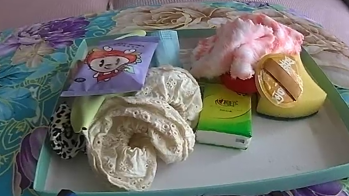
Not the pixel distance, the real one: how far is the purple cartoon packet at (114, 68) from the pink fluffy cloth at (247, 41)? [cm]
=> 11.9 centimeters
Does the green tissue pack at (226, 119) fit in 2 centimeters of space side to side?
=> No
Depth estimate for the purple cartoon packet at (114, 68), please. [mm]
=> 189 millimeters
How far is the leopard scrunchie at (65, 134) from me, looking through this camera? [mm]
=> 199 millimeters
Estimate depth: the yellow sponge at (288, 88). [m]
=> 0.205 meters
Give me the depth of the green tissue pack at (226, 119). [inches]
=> 8.5 inches
